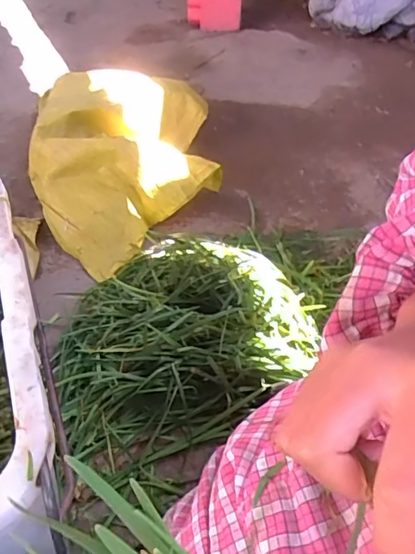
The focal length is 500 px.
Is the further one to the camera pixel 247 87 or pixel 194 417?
pixel 247 87

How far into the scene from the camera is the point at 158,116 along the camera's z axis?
3.803 feet

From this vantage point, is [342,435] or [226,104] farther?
[226,104]

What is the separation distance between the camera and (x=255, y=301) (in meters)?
0.808

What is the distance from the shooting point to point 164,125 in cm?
119.0

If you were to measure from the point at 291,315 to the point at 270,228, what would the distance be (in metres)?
0.351

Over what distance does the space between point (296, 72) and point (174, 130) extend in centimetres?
58.5

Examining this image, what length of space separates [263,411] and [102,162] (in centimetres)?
77.7

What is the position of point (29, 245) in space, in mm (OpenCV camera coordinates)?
(-380, -67, 1046)

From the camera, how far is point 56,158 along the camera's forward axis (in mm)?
1035

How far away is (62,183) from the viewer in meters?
1.046

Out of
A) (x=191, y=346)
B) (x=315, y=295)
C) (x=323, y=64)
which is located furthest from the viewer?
(x=323, y=64)

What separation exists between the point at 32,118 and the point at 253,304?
911 mm

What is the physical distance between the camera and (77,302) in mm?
919

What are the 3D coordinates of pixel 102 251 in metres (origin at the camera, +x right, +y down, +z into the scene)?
(-0.216, -0.053, 1.022)

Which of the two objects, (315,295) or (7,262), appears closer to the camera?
(7,262)

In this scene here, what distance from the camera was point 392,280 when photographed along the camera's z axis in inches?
9.93

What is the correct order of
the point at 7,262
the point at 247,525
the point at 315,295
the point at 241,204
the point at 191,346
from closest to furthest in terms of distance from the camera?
the point at 247,525, the point at 7,262, the point at 191,346, the point at 315,295, the point at 241,204

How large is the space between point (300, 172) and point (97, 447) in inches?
32.25

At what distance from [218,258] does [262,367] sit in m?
0.201

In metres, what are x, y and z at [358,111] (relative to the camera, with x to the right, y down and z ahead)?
(0.425, -0.470, 1.471)

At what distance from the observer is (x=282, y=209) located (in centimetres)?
115.5

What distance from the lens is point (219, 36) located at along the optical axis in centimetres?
180.0
